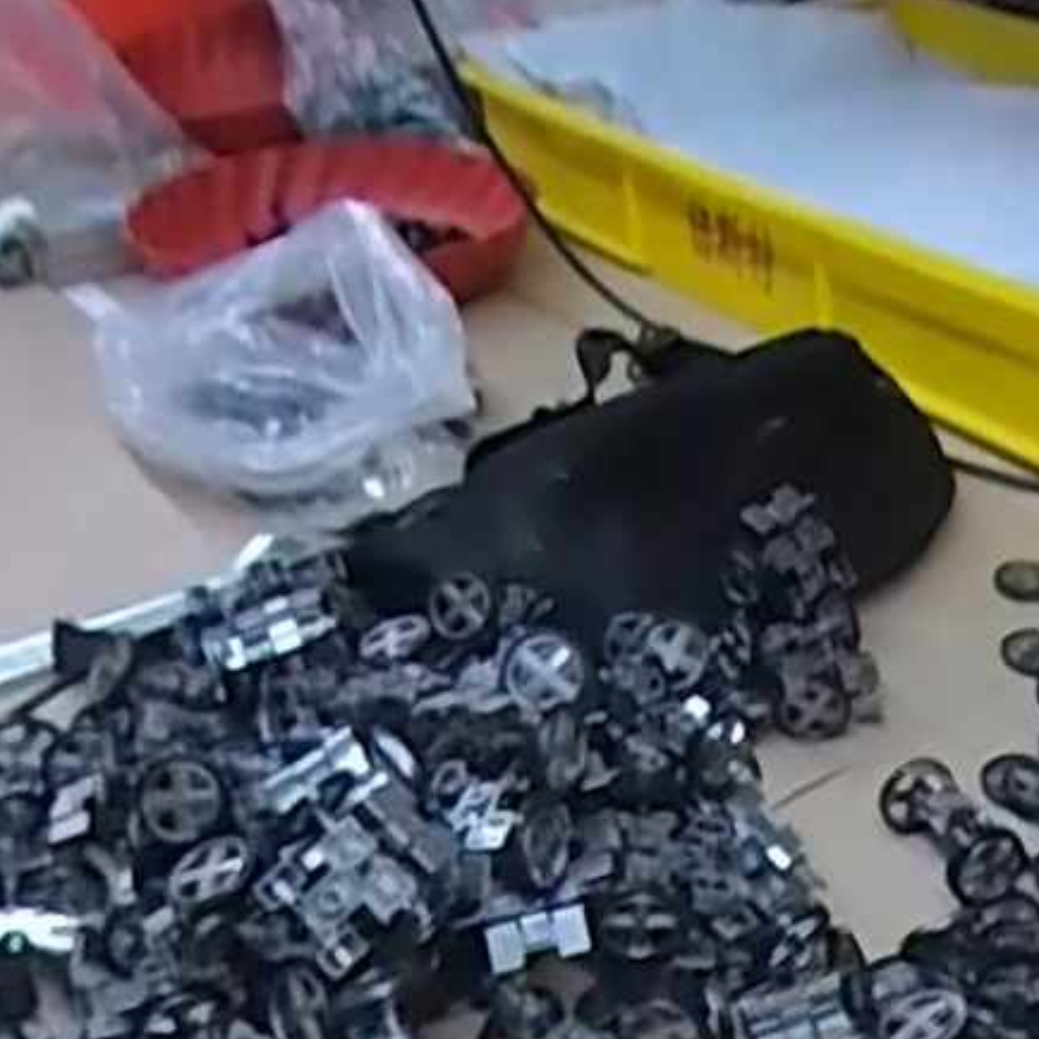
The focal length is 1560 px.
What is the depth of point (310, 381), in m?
0.729
